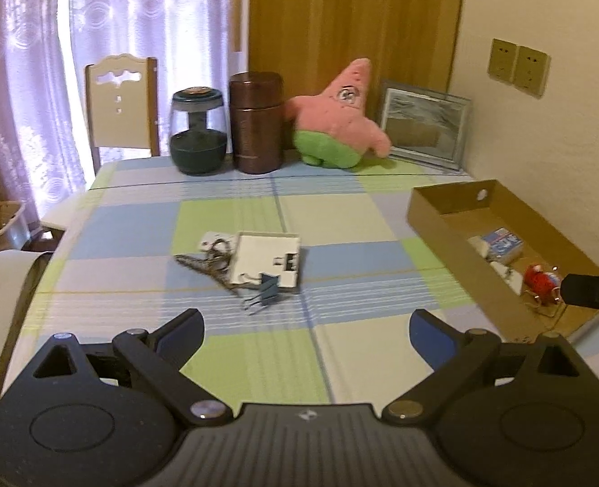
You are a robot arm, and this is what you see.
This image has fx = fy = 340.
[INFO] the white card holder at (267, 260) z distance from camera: 450 millimetres
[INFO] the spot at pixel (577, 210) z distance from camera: 429 millimetres
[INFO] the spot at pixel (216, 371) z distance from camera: 328 millimetres
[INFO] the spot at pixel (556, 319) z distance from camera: 377 millimetres
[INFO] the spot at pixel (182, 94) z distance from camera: 573 millimetres
